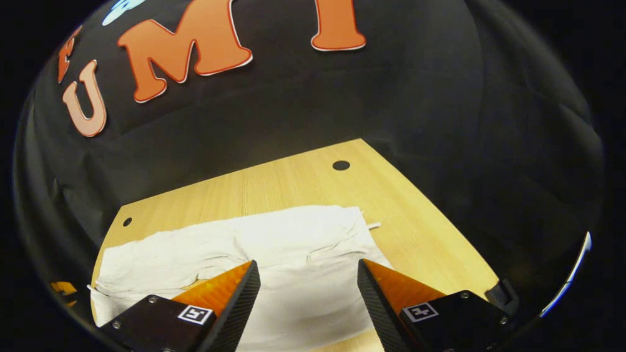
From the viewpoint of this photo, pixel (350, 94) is 519 millimetres away.
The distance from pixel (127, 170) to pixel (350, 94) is 826 millimetres.
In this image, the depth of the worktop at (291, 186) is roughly 547 millimetres.
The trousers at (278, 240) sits 396 millimetres from the camera.
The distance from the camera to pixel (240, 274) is 113 millimetres.
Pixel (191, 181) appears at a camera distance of 644 millimetres.
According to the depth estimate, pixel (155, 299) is 58 millimetres from the camera.
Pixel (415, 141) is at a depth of 616 millimetres.
